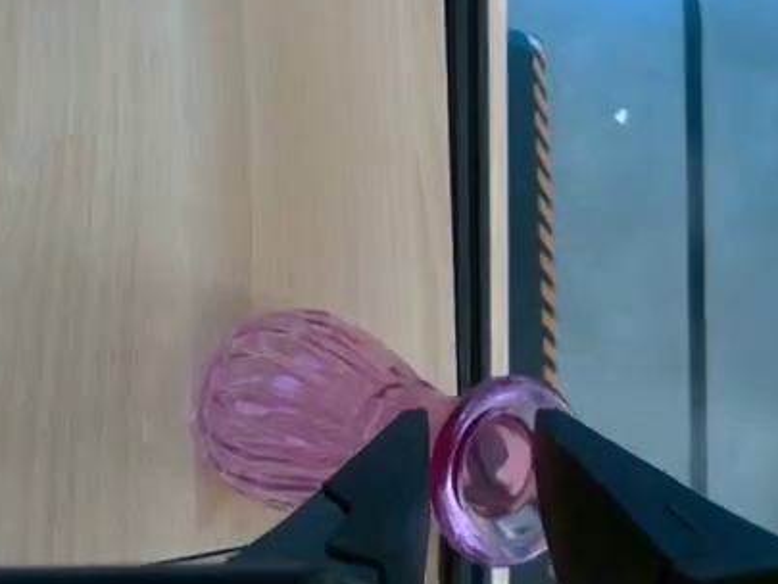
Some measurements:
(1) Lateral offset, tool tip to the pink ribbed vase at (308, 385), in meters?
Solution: left 0.054
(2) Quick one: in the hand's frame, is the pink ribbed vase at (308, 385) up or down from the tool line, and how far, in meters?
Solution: down 0.042
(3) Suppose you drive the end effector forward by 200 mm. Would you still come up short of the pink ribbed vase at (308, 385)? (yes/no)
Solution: No
